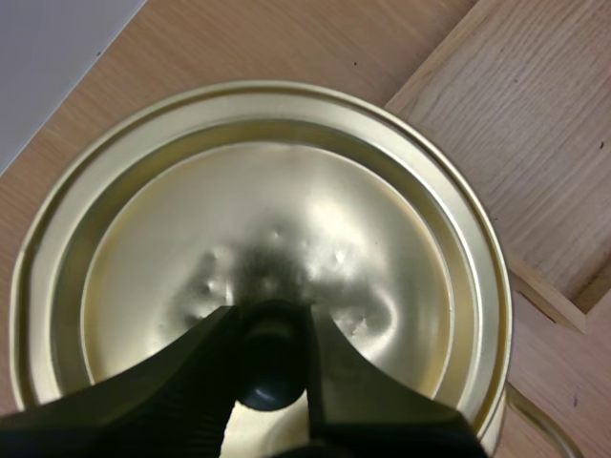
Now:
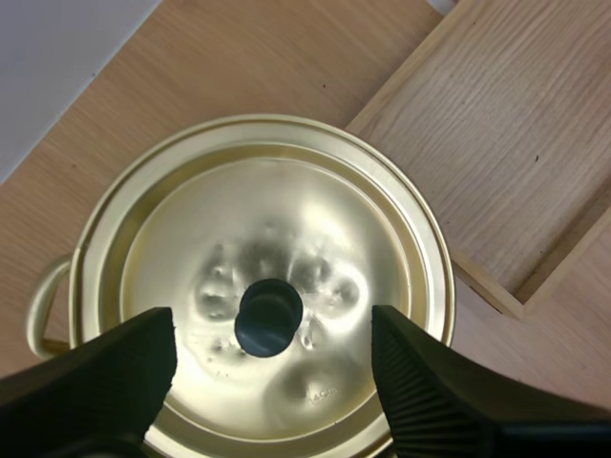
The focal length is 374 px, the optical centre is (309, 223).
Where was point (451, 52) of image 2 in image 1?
[502, 22]
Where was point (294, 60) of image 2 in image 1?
[321, 34]
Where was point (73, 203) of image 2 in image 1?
hidden
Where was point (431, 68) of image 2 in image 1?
[478, 41]
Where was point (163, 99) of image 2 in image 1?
[175, 80]
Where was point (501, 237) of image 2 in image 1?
[558, 235]
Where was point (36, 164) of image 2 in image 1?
[38, 152]
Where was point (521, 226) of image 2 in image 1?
[582, 223]
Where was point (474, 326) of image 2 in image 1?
[523, 337]
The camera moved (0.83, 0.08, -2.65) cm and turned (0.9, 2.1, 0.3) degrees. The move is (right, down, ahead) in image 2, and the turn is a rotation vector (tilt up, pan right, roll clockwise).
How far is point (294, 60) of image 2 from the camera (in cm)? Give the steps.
Match in image 1: (321, 34)
Lens distortion: small
With the camera's turn undone = (321, 34) rotated by (-0.9, -2.1, -0.3) degrees = (306, 41)
Disparity in y = 41 − 60 = -19 px
Pixels from centre = 41 − 223 = -182 px
Depth = (focal length × move down − pixels from centre × move ahead) ÷ disparity = (374 × 0.08 − (-182) × (-2.65)) ÷ (-19) = (29.92 − 482.3) ÷ (-19) = -452.38 ÷ (-19) = 23.8 cm
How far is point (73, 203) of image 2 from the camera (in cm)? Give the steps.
Match in image 1: hidden, so can't triangulate
Depth by eye ≈ 24.3 cm
